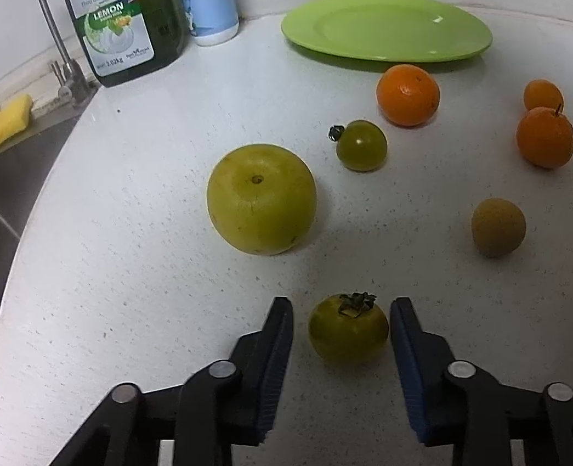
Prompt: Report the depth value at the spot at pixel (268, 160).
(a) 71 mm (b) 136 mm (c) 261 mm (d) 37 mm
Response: (b)

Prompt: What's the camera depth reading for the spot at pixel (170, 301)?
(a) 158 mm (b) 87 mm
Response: (a)

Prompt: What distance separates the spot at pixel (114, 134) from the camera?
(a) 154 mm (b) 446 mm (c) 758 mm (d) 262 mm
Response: (d)

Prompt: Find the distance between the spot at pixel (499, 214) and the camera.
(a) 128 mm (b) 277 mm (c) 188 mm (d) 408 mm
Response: (a)

